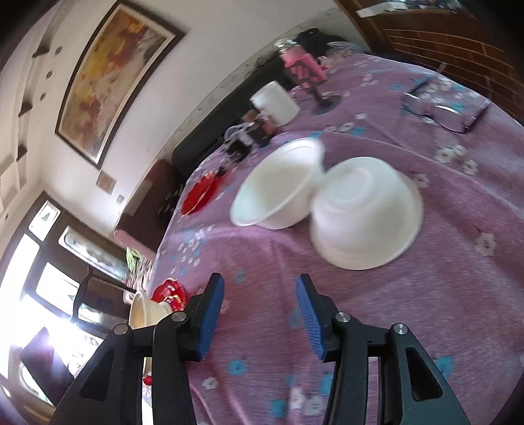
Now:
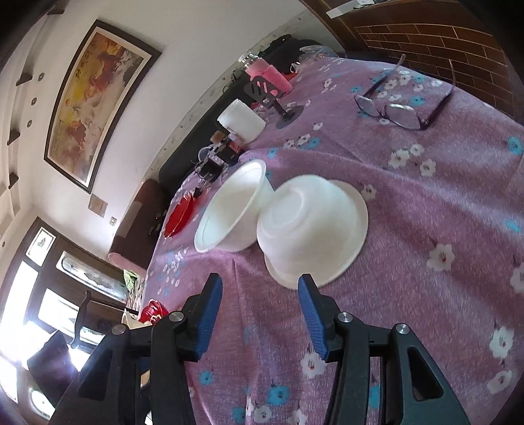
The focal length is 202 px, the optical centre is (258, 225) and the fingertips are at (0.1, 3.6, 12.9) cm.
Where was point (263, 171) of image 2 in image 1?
[319, 148]
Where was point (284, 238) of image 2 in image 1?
[350, 214]
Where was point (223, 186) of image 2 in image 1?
[262, 163]
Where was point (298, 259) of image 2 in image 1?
[360, 237]
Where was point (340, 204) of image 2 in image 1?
[402, 186]
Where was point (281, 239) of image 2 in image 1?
[346, 215]
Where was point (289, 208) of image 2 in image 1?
[354, 185]
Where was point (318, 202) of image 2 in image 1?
[386, 182]
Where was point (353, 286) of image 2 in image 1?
[411, 267]
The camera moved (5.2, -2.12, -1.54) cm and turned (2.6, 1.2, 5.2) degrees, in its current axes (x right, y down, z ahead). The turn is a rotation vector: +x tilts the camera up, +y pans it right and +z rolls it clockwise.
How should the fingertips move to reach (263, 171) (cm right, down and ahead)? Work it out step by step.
Match in image 1: (319, 148)
Lens distortion: too large to triangulate
Depth by eye: about 23.9 cm
Right of the camera: about 0.6 cm
Down from the camera: about -6.6 cm
From the fingertips = (right, down, depth) - fingertips = (0.6, -6.6, 23.9) - (0.1, 3.6, 12.9) = (0.5, -10.2, 11.0) cm
Between the fingers? no
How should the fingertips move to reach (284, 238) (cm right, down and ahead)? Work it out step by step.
Match in image 1: (350, 214)
Lens distortion: too large to triangulate
Depth by eye: about 17.6 cm
Right of the camera = (x - centre x) * depth / focal length = (284 - 258) * 17.6 / 202 = 2.3 cm
Down from the camera = (y - centre y) * depth / focal length = (238 - 225) * 17.6 / 202 = 1.1 cm
From the fingertips = (right, down, depth) - fingertips = (2.3, 1.1, 17.6) - (0.1, 3.6, 12.9) = (2.2, -2.5, 4.7) cm
Between the fingers? no
